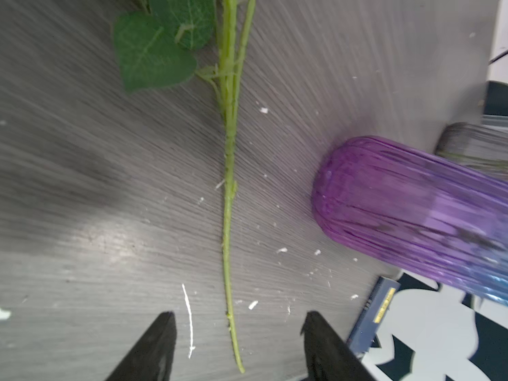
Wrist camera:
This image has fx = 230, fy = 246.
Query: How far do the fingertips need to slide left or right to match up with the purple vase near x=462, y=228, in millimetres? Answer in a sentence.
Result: The lateral shift required before the jaws line up with the purple vase near x=462, y=228 is 157 mm right.
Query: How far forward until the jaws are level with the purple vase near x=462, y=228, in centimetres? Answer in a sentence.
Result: To be level with the purple vase near x=462, y=228, the gripper must still advance 6.9 cm.
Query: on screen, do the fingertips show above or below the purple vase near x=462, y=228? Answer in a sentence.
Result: The fingertips appear below the purple vase near x=462, y=228 in the image.
